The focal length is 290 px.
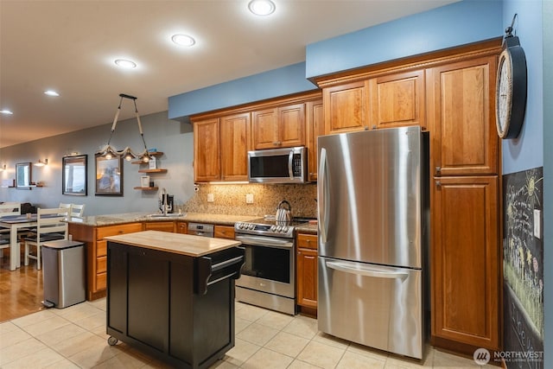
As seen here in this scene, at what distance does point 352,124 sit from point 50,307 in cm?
372

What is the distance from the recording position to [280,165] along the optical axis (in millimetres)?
3275

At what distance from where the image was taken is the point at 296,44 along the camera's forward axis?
2.72m

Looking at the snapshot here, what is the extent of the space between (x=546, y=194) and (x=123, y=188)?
5.95 m

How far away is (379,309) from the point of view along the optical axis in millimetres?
2234

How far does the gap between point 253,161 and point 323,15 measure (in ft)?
5.70

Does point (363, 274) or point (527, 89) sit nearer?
point (527, 89)

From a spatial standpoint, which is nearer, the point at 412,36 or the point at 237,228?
the point at 412,36

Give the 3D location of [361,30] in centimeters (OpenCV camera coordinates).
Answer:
(74, -133, 247)

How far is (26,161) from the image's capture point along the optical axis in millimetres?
8141

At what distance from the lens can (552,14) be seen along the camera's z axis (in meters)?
1.22

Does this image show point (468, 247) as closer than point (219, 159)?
Yes

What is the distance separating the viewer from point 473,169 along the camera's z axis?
2.12 m

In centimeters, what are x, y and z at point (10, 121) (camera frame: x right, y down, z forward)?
(-529, -125, 569)

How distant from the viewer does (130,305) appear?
87.9 inches

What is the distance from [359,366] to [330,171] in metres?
1.50

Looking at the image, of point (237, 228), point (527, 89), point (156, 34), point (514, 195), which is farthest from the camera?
point (237, 228)

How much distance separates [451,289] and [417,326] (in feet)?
1.27

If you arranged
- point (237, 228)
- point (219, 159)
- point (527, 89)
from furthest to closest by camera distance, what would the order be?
point (219, 159) → point (237, 228) → point (527, 89)

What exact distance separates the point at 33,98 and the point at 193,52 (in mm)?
3103

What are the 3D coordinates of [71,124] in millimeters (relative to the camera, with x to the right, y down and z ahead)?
(-4287, -1263, 5977)

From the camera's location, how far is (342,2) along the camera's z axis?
2.12 m

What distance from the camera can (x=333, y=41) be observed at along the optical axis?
8.54 ft
